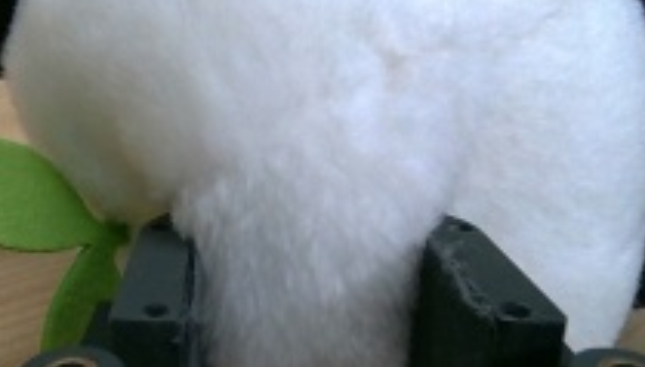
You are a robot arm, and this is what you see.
[request] Please tell me the depth of the spot at (350, 121) as seen from the camera. (Unit: cm)
[reply] 10.5 cm.
[request] How far off is the spot at (229, 192) from whoever took this picture? (Unit: cm)
[reply] 10.1 cm.
[request] Depth reading at the spot at (640, 316)? (Unit: cm)
[reply] 25.3 cm.
[request] Could you estimate how far the spot at (482, 13) is from the camera? (Unit: cm)
[reply] 11.3 cm.
[request] Could you estimate how far the spot at (124, 297) is from the camera? (Unit: cm)
[reply] 7.6 cm.
[request] Estimate how far the spot at (229, 192) lies from the spot at (115, 47) in the physical scene. (Unit: cm)
[reply] 2.9 cm.
[request] What's the straight distance from the spot at (350, 121) over to the spot at (124, 297)? (Unit: cm)
[reply] 4.6 cm.
